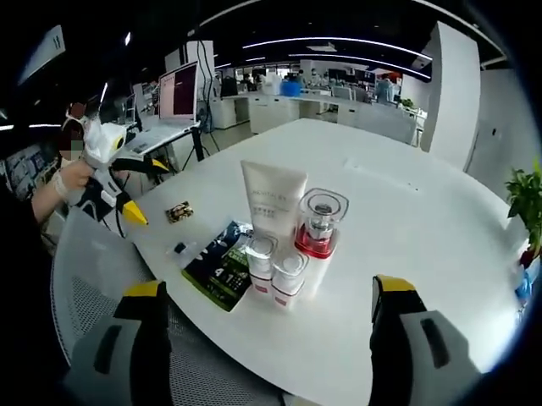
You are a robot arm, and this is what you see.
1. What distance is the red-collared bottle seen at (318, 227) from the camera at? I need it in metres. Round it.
I'd estimate 0.14 metres.
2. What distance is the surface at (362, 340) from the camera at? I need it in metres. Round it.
I'd estimate 0.16 metres.
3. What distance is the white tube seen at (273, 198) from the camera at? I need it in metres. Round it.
I'd estimate 0.16 metres.
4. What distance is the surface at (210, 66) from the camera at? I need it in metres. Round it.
I'd estimate 3.26 metres.
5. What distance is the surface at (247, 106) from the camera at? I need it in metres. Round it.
I'd estimate 3.22 metres.
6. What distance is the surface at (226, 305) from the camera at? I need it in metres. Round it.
I'd estimate 0.22 metres.
